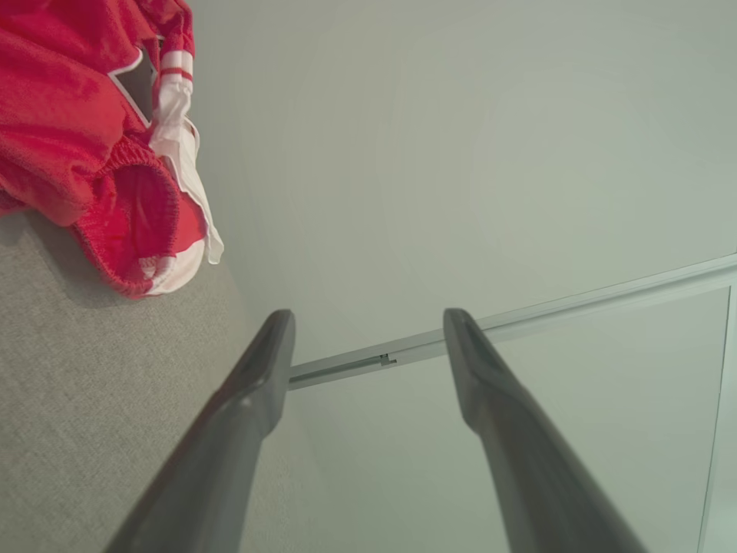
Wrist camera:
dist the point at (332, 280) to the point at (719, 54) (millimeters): 780
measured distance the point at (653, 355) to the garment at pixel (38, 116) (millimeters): 1071
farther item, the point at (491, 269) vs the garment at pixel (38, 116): point at (491, 269)
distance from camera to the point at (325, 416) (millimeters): 865
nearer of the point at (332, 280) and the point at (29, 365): point at (29, 365)
